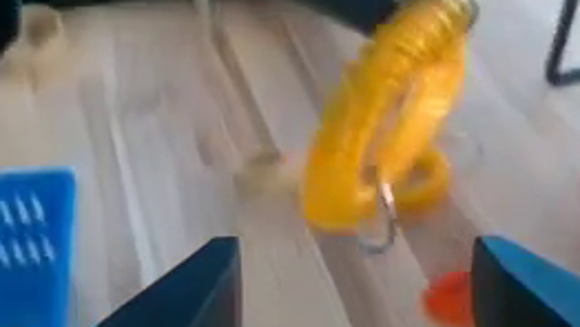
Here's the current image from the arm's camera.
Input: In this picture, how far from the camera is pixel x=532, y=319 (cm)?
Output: about 8.4 centimetres
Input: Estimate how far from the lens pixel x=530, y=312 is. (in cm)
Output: about 8.5 centimetres
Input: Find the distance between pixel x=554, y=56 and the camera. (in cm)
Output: about 44.8 centimetres
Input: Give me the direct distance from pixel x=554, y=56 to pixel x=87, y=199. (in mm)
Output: about 296 millimetres
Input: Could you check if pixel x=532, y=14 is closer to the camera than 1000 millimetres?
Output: yes
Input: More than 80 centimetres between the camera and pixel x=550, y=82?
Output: no
